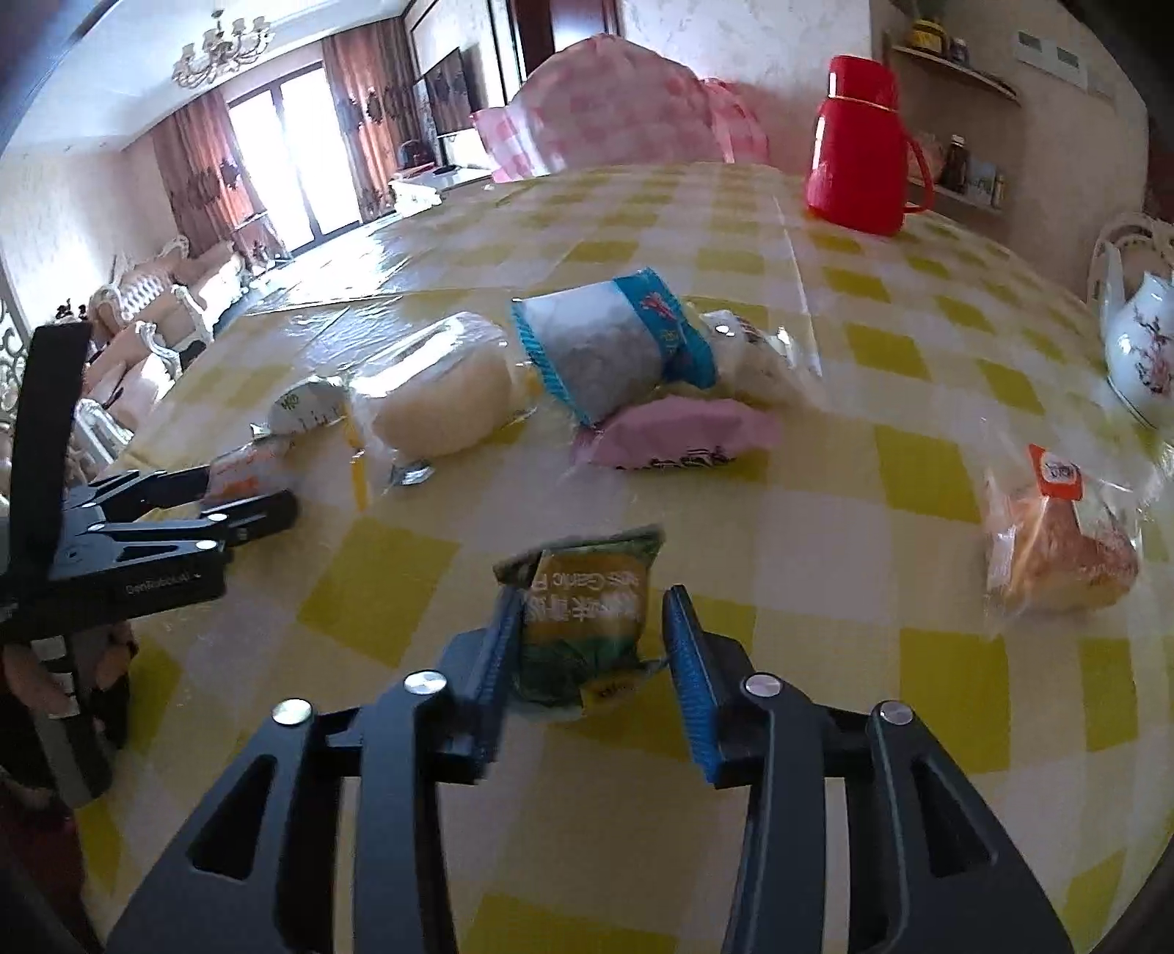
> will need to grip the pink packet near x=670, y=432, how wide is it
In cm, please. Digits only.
2.9
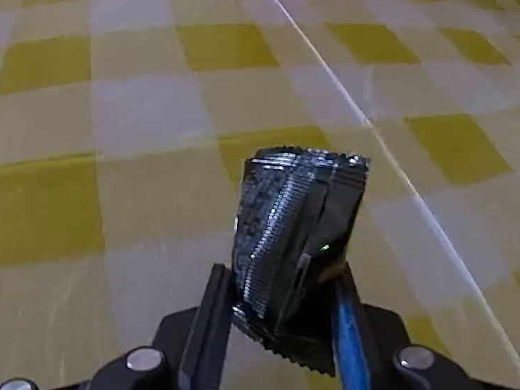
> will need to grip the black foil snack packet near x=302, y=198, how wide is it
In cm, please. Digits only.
2.9
